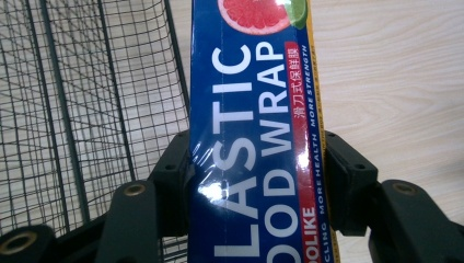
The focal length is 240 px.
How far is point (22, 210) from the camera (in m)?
0.250
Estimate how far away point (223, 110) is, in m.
0.088
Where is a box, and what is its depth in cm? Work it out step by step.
Position in the image: (257, 136)
Endpoints: (189, 131), (316, 131)
Span in pixels = 316 - 189 = 127 px
Physical span: about 4.6 cm
Distance from the camera = focal length * physical span / span in pixels = 240 * 4.6 / 127 = 8.7 cm
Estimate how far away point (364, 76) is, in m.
0.331
